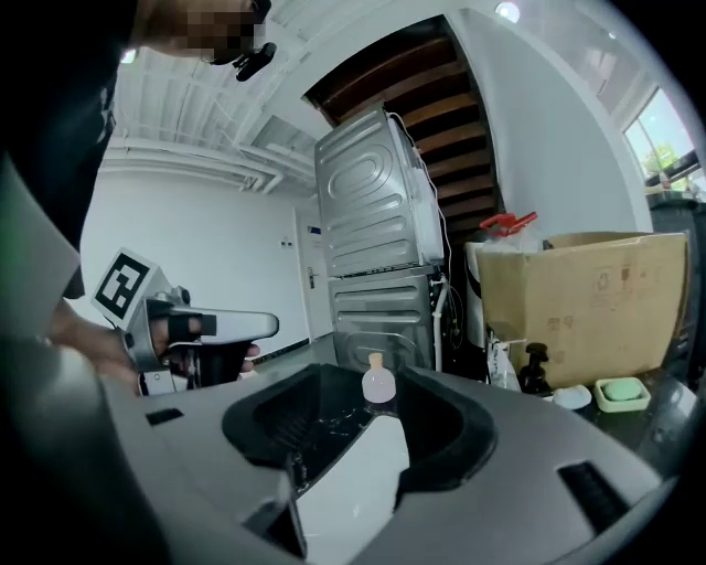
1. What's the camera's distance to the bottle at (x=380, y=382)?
34.5 centimeters
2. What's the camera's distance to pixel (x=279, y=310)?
207.2 centimeters
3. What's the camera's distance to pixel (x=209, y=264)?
145.8 centimeters
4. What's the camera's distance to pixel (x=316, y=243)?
264.3 centimeters
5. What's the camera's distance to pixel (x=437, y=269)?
61.8 centimeters
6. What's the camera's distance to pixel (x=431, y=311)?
57.8 centimeters
